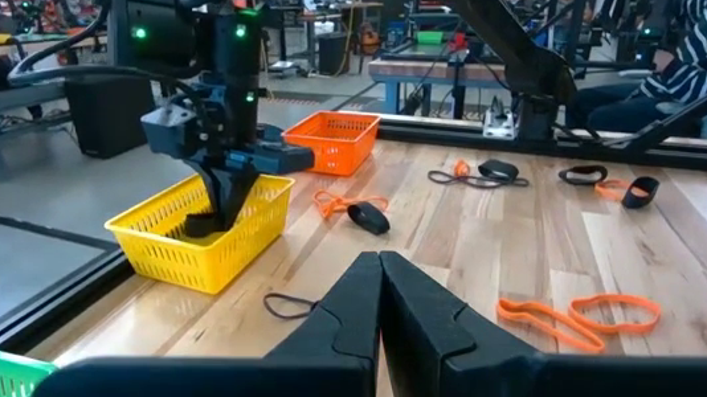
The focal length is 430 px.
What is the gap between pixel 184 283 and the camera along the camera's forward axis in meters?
0.37

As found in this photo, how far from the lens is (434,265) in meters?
0.41

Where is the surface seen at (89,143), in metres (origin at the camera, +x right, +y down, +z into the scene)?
(-2.029, -0.422, 3.224)

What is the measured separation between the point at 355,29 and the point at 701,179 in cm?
482.6

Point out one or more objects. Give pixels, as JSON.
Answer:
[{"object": "yellow basket", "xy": [203, 242]}]

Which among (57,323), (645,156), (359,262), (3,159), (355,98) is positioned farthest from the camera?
(355,98)

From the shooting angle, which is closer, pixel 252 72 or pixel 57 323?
pixel 57 323

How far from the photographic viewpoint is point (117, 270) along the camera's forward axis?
372 mm

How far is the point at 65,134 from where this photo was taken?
371.9 centimetres

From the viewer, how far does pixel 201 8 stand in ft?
1.22

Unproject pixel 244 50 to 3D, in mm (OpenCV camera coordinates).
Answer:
(-97, -131, 378)

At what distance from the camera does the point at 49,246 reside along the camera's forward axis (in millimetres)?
2060

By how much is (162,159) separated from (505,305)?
130.06 inches

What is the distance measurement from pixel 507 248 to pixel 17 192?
3.17 metres

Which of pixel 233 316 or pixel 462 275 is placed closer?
pixel 233 316

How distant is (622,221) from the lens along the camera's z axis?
0.49 meters

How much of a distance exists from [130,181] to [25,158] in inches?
44.22

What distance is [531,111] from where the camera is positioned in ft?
2.26
